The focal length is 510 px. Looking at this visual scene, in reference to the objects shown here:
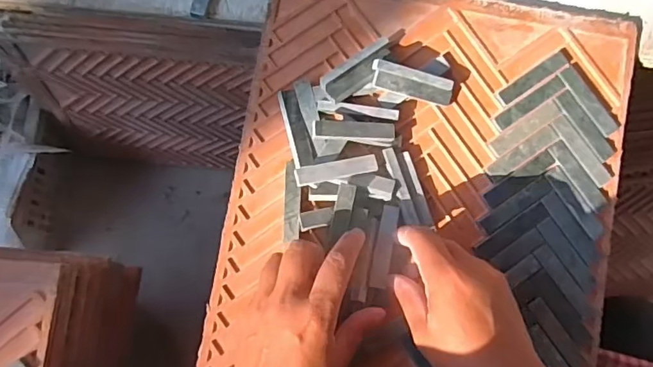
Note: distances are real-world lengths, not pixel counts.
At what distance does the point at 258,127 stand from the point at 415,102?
0.125 metres

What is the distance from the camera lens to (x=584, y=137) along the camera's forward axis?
39.4 centimetres

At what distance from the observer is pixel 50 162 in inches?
29.43

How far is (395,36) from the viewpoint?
408 mm

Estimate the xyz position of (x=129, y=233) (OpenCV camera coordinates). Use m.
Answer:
(-0.323, 0.083, 0.839)

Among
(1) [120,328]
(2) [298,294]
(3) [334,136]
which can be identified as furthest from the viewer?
(1) [120,328]

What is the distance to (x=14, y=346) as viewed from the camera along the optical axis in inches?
14.17

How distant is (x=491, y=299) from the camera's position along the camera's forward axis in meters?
0.309

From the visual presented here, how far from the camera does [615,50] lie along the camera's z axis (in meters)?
0.402

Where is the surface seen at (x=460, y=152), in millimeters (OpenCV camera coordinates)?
(105, -24, 401)

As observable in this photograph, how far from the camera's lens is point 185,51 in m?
0.583

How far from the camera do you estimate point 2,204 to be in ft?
2.097

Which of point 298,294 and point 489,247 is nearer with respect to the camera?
point 298,294

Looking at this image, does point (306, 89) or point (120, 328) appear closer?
point (306, 89)

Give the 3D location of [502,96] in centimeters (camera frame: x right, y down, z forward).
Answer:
(13.8, -6.8, 40.1)

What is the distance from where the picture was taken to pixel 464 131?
402 mm

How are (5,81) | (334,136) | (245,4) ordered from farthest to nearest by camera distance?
(5,81) → (245,4) → (334,136)

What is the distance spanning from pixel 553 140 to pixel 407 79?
0.405 ft

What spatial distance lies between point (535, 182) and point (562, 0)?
0.156m

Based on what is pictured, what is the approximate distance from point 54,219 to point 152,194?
5.94 inches

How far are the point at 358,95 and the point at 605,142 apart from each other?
194 millimetres

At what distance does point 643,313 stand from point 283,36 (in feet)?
1.247
